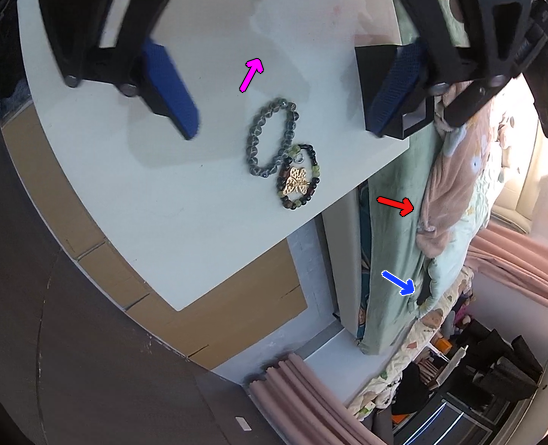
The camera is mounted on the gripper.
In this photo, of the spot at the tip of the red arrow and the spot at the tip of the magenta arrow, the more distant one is the spot at the tip of the red arrow.
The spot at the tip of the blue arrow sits 31.8 inches from the camera.
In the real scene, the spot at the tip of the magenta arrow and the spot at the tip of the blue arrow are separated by 37.7 inches, point to point.
